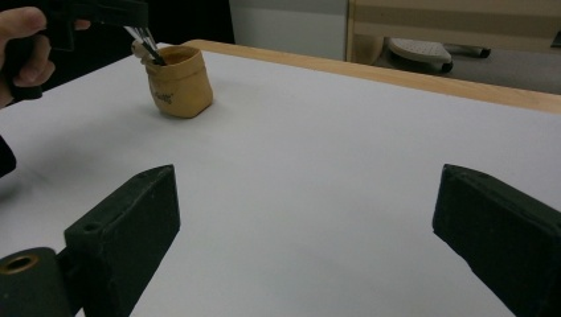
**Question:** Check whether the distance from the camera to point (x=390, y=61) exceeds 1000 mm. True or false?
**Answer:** true

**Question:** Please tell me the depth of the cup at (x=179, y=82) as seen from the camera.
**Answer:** approximately 361 mm

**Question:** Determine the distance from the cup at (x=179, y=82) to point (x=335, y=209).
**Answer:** approximately 249 mm

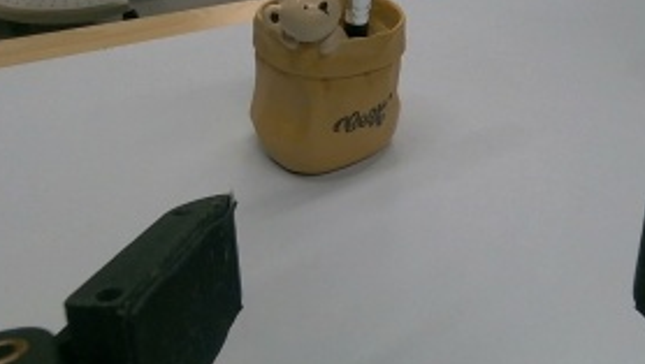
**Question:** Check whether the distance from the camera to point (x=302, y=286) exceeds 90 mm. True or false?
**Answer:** true

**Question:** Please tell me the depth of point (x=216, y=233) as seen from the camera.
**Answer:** approximately 91 mm

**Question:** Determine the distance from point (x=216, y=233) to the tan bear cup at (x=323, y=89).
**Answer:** approximately 169 mm

